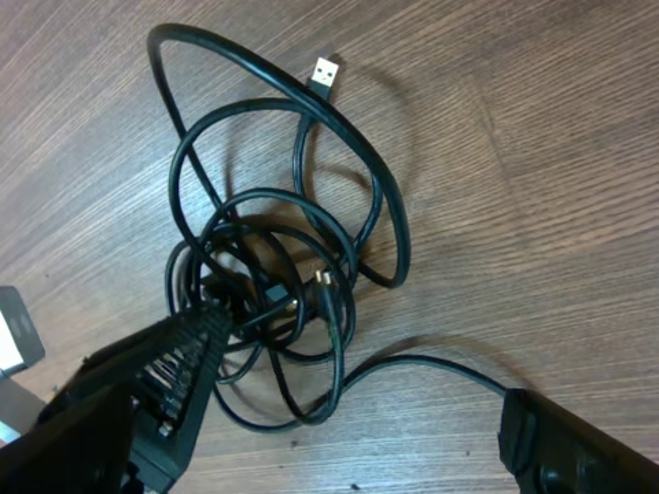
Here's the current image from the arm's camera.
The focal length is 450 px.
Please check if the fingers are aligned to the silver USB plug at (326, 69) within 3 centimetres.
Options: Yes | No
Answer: No
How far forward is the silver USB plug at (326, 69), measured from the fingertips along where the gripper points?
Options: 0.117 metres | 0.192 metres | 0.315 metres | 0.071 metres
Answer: 0.192 metres
